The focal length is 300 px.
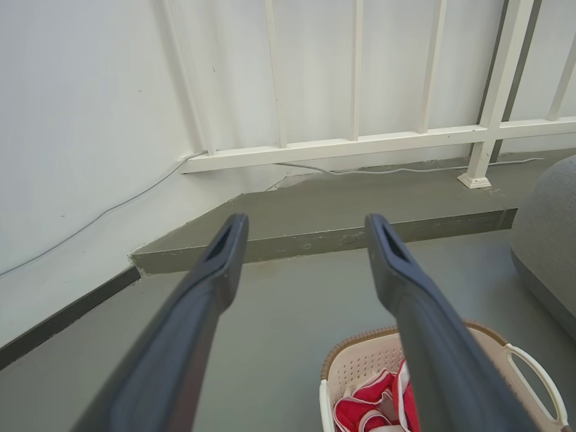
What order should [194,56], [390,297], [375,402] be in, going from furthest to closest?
[194,56] → [375,402] → [390,297]

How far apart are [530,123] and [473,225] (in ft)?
1.124

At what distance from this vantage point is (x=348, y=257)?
2.591 feet

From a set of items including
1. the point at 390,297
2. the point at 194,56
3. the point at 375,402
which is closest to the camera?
the point at 390,297

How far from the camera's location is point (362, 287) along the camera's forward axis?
2.296 feet

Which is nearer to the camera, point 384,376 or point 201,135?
point 384,376

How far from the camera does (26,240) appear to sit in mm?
583

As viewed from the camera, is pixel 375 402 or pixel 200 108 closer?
pixel 375 402

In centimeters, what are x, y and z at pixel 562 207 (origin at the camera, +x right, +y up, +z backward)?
(47.3, 1.3, -47.3)

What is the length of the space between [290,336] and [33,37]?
72.9 cm

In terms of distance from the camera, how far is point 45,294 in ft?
2.117

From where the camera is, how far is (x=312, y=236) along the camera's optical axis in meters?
0.776

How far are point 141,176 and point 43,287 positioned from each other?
320 mm

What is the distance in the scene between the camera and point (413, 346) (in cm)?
7.0

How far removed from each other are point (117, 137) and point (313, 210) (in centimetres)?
52.4

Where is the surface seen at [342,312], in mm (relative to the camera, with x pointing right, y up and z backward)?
(121, -215, -652)

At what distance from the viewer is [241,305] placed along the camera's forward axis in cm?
69.7

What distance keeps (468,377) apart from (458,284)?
0.727m

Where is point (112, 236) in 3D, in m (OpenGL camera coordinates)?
(-0.424, -0.048, -0.712)

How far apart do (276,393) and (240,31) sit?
32.45 inches

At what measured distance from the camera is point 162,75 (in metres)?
0.660

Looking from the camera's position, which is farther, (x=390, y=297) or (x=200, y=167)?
(x=200, y=167)

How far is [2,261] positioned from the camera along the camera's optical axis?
0.564 metres
